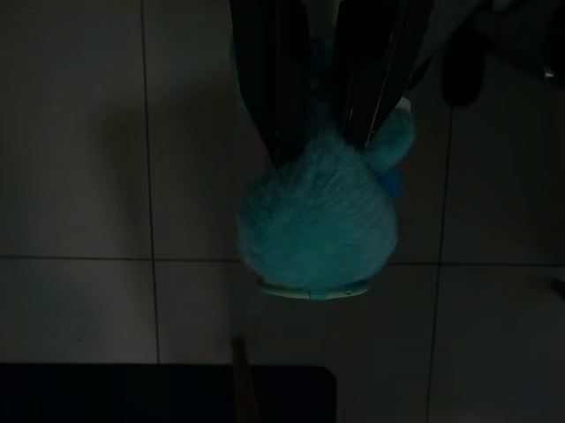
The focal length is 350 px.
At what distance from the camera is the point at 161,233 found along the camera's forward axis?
0.770 m

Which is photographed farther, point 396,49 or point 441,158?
point 441,158

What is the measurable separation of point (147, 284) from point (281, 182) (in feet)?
2.561

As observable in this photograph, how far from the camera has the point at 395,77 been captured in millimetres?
76

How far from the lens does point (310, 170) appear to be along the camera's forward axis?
0.086 meters

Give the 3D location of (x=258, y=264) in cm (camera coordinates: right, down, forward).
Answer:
(-0.8, 1.5, 10.9)

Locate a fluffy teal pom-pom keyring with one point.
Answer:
(316, 220)

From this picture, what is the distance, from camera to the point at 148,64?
70.2cm

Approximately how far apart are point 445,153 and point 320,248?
28.80 inches

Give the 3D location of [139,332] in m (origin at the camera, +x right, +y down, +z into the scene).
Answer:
(-0.340, 0.271, 0.817)

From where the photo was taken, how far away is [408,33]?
7.0 centimetres

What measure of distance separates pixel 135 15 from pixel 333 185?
776 millimetres

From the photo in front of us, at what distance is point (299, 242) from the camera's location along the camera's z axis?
9.8 centimetres

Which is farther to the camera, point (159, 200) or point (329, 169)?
point (159, 200)

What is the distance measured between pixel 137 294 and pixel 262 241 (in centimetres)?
78.7

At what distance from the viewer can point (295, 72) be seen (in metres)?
0.070

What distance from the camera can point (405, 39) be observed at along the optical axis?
0.071m

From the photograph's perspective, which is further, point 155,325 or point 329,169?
point 155,325
